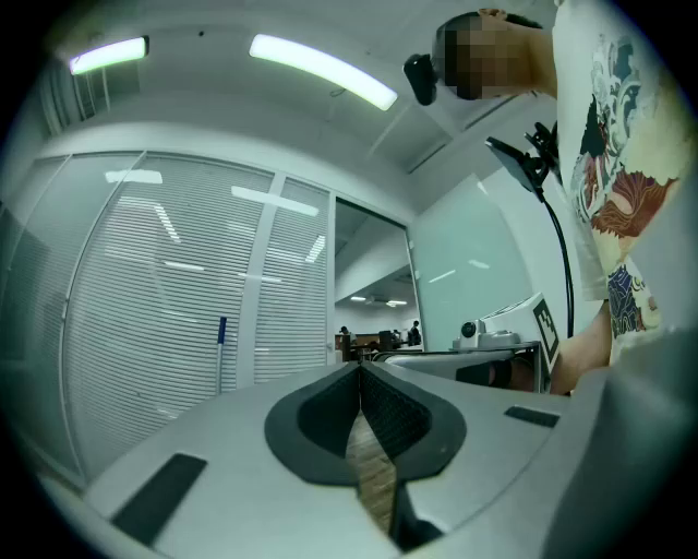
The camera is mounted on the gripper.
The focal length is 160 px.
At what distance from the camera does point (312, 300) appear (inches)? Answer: 39.5 inches
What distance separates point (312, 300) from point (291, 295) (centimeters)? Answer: 13.2 centimeters
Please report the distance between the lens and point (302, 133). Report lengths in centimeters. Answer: 149.0 centimeters
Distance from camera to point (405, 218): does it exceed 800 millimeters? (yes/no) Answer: yes
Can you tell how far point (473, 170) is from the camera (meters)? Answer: 1.532 meters
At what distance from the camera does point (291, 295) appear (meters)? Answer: 0.946 meters
